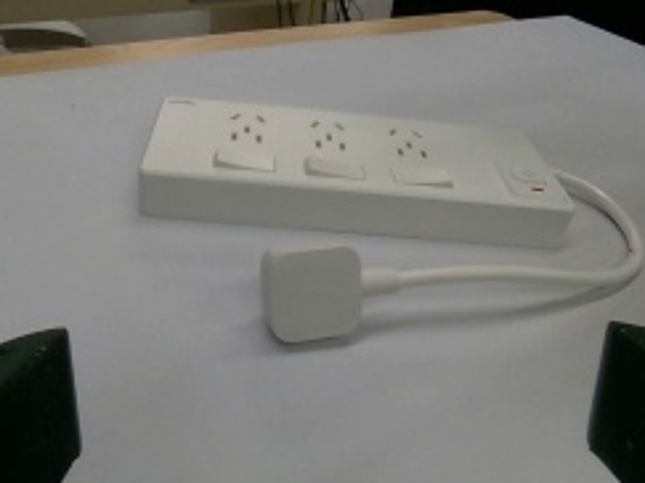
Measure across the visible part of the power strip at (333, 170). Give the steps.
True size ≈ 20.9 cm
Endpoints: (145, 154), (563, 191)
Size in pixels = √((563 − 145)² + (191 − 154)²) = 420 px
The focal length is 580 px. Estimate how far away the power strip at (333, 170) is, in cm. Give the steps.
Distance = focal length × true size / size in pixels = 580 × 20.9 / 420 = 28.9 cm
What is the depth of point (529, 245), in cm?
29.3
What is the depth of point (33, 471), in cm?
7.4
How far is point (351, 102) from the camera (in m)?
0.409
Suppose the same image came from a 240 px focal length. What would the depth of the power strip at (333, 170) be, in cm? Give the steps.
Distance = focal length × true size / size in pixels = 240 × 20.9 / 420 = 11.9 cm
